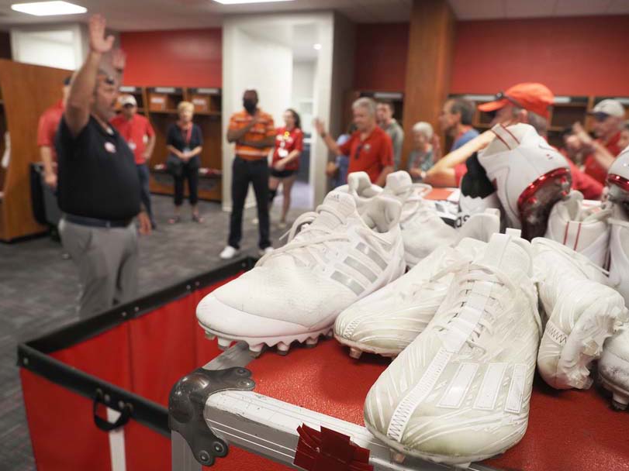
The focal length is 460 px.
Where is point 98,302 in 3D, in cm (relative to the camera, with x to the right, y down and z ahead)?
(-114, 35, 242)

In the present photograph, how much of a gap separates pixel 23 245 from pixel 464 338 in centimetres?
562

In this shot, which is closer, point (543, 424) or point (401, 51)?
point (543, 424)

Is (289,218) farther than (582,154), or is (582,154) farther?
(289,218)

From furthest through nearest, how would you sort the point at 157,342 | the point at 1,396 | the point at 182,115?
the point at 182,115 > the point at 1,396 > the point at 157,342

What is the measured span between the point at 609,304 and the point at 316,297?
396 mm

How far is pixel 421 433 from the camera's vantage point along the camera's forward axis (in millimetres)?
458

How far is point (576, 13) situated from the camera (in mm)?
6412

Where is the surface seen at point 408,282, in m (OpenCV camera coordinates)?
(0.16, 0.08, 0.79)

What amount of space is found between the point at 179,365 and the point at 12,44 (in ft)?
32.5

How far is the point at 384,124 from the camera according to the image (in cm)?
521

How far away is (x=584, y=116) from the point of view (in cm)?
671

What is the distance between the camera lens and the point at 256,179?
15.8 ft

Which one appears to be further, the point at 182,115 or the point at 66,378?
the point at 182,115

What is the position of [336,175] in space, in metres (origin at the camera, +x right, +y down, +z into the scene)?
(0.25, -0.68, 5.18)

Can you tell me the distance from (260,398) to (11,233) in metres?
5.51

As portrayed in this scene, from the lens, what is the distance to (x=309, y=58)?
40.7 ft

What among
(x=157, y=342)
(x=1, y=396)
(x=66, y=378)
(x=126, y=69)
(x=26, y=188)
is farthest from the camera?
(x=126, y=69)

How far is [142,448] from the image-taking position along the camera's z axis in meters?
1.13

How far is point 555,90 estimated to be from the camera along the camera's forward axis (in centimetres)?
681

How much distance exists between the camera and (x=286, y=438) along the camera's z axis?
0.56 meters

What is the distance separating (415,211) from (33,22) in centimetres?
775

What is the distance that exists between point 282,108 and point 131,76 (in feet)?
10.8
